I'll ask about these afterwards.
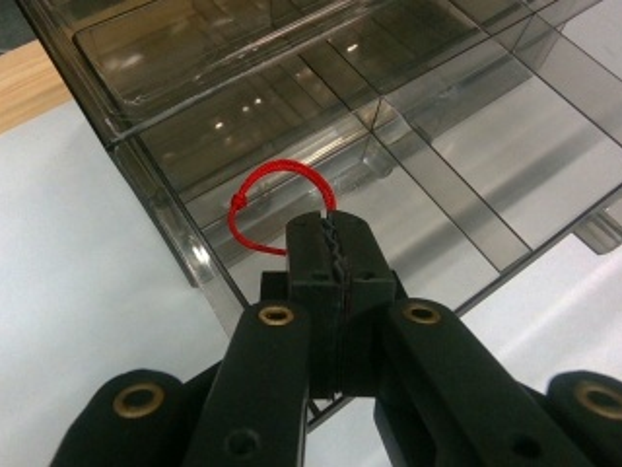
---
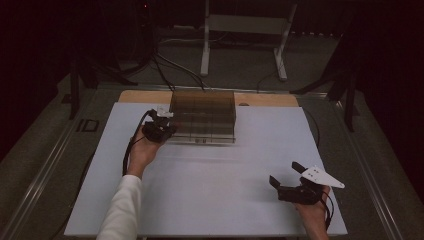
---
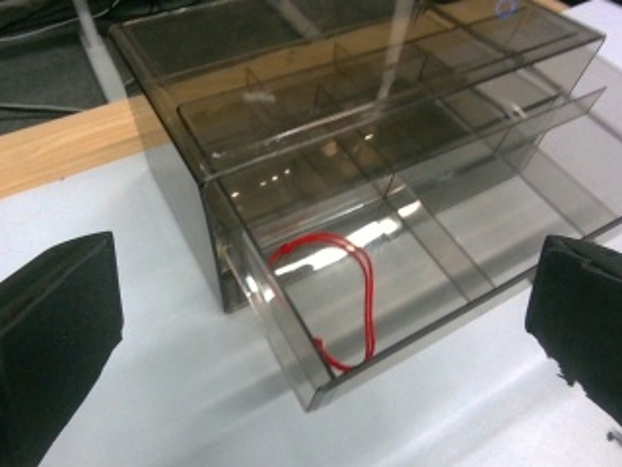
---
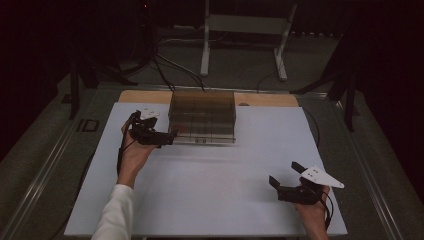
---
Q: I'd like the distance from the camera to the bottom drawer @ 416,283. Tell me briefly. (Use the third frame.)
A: Roughly 25.5cm from the viewpoint.
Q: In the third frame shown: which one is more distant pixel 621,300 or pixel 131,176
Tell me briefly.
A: Pixel 131,176 lies farther out.
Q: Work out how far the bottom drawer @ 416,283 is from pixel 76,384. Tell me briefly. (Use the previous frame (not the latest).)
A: 21.0cm or so.
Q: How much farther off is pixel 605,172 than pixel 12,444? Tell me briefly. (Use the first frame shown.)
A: It's 6.9cm deeper.
